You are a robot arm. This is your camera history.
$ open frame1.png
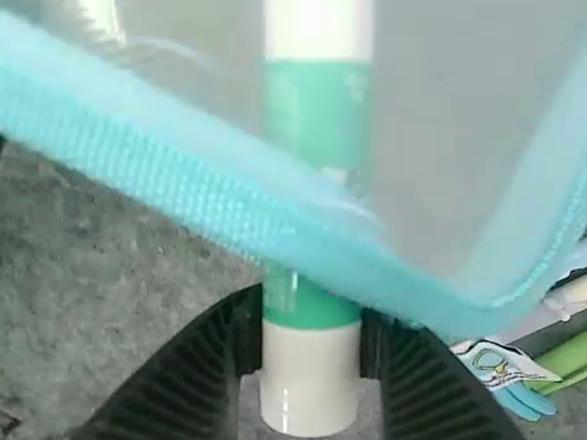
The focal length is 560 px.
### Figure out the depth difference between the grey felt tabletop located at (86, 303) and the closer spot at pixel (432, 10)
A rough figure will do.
0.06 meters.

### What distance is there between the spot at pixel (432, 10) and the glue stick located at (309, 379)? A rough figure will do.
0.13 meters.

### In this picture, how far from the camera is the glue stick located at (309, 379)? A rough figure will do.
0.11 meters.

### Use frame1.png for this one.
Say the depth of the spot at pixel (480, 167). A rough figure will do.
0.20 meters.

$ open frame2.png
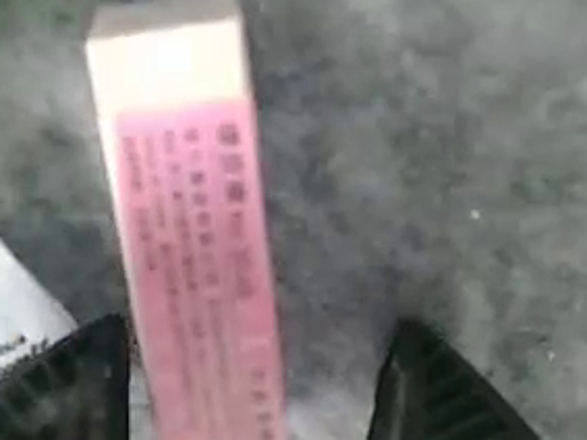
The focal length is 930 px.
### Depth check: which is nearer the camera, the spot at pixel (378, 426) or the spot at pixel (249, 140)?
The spot at pixel (249, 140).

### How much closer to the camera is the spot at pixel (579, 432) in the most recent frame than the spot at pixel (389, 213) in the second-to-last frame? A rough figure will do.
0.07 meters.

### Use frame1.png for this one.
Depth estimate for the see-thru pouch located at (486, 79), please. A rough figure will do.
0.19 meters.

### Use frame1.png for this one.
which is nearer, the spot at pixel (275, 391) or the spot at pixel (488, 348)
The spot at pixel (275, 391).

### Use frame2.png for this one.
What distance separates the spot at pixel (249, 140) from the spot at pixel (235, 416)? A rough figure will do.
0.03 meters.

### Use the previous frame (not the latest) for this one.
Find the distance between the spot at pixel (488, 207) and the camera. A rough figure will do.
0.20 meters.

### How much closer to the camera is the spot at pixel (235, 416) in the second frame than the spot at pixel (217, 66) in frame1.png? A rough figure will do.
0.08 meters.

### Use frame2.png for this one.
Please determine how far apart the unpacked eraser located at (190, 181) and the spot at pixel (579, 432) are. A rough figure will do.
0.07 meters.

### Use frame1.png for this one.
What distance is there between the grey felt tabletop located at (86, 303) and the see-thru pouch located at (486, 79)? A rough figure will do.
0.18 meters.

